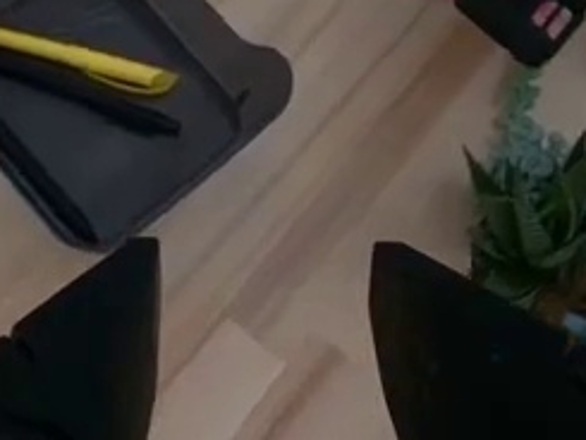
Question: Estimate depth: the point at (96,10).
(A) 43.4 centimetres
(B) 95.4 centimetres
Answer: A

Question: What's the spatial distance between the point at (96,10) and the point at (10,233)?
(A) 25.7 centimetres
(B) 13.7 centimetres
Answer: B

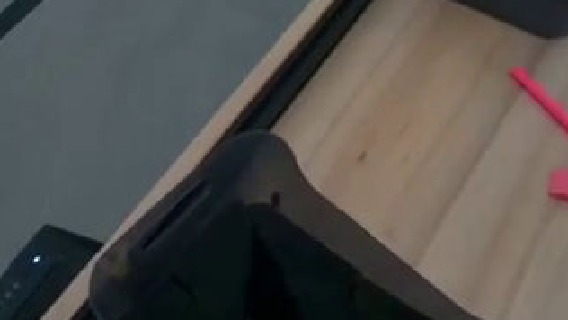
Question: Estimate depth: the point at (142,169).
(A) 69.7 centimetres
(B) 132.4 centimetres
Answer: B

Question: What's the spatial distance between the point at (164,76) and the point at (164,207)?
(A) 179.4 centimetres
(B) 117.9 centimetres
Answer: B

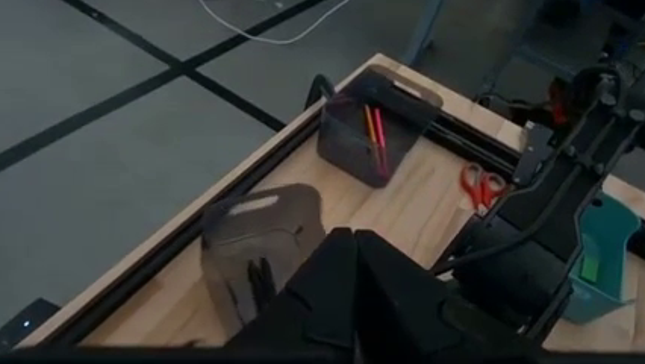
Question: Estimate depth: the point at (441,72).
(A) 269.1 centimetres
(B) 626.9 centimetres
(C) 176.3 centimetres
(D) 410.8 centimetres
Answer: A

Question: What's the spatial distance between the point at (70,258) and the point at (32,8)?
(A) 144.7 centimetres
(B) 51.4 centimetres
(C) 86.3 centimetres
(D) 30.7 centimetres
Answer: A

